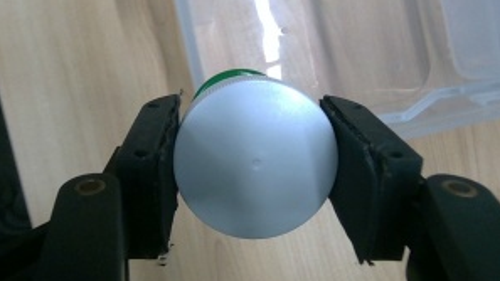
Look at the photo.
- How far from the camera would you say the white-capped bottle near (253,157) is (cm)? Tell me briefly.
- From the lens, the white-capped bottle near (253,157) is about 8.6 centimeters away.
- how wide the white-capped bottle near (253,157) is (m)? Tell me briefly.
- A grasp on the white-capped bottle near (253,157) requires a jaw opening of about 0.039 meters.
